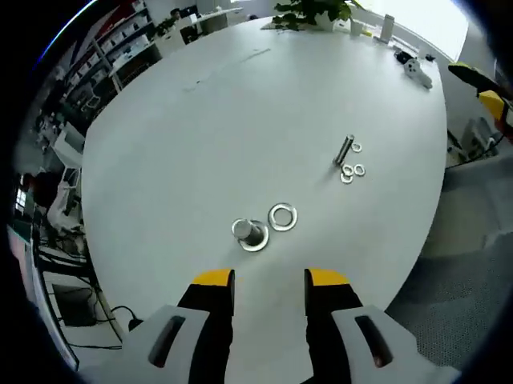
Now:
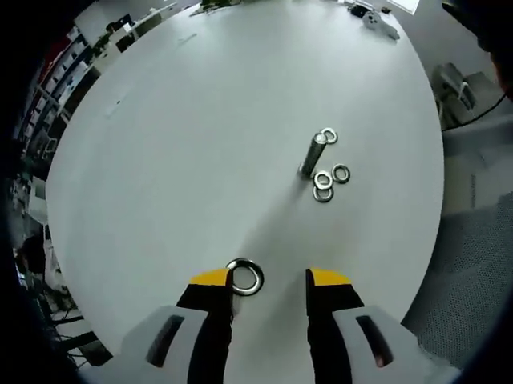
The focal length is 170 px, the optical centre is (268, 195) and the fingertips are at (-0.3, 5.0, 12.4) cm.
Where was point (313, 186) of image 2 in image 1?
[341, 171]
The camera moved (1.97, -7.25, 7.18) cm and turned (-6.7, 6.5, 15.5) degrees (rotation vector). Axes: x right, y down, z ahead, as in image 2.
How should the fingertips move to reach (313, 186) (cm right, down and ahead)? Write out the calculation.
Same point in image 1: (341, 171)
Lens distortion: small
Corrected for the turn = (341, 171) rotated by (6.7, -6.5, -15.5) degrees = (310, 136)
Disparity in y = 136 - 186 = -50 px
Pixels from centre = 136 - 195 = -59 px
Depth = (focal length * move down - pixels from centre * move ahead) / disparity = (170 * (-7.25) - (-59) * 7.18) / (-50) = (-1232.5 - (-423.62)) / (-50) = -808.88 / (-50) = 16.2 cm
Right of the camera = (x - centre x) * depth / focal length = (313 - 268) * 16.2 / 170 = 4.3 cm
Down from the camera = (y - centre y) * depth / focal length = (186 - 195) * 16.2 / 170 = -0.9 cm
Offset = (right, down, depth) - fingertips = (4.3, -0.9, 16.2) - (-0.3, 5.0, 12.4) = (4.6, -5.9, 3.8) cm
Between the fingers? no
